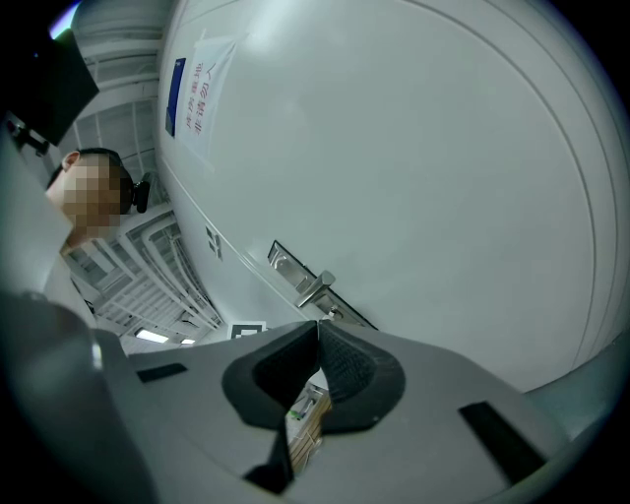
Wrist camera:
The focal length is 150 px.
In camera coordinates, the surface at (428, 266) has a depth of 7 in.
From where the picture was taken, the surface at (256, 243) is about 14 in away.
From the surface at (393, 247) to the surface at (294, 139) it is 8 in.
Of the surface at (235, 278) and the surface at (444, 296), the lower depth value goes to the surface at (444, 296).
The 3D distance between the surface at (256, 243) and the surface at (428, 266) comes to 14 in.
